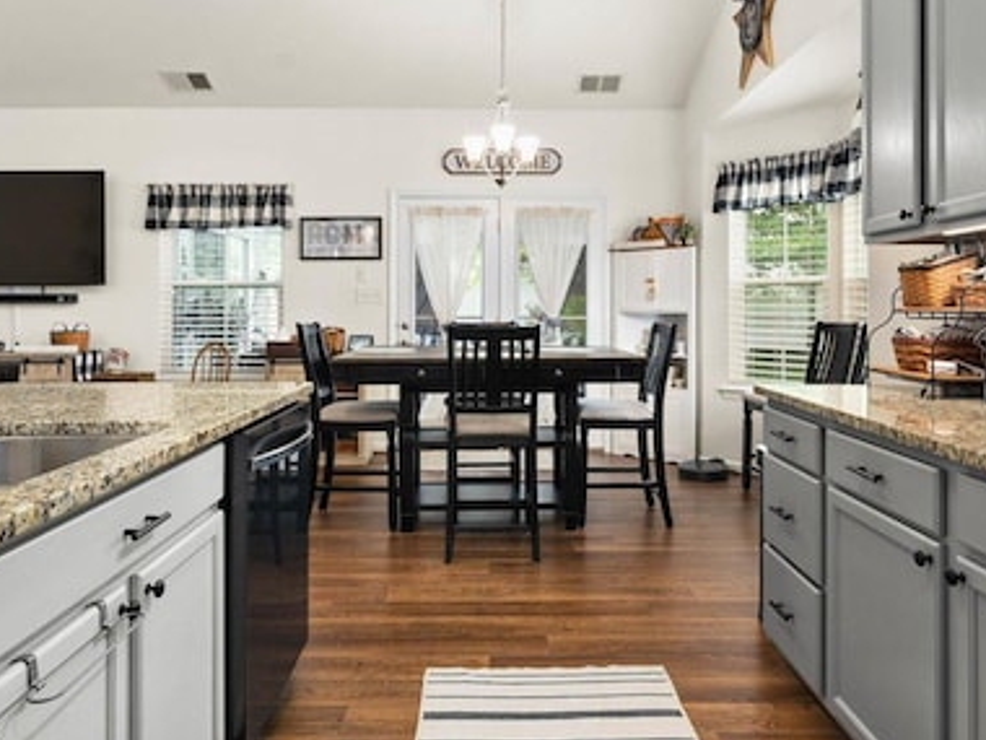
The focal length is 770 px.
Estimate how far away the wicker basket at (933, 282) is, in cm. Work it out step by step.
Endpoints: (898, 275), (975, 267)
Real span ≈ 24.3 cm
Span in the image = √((975 - 898)² + (275 - 267)²) = 77 px
Distance from the camera = focal length · real span / span in the image = 770 · 24.3 / 77 = 243.0 cm
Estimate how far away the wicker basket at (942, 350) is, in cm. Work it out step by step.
Endpoints: (893, 352), (978, 347)
Real span ≈ 24.9 cm
Span in the image = √((978 - 893)² + (352 - 347)²) = 85 px
Distance from the camera = focal length · real span / span in the image = 770 · 24.9 / 85 = 225.6 cm
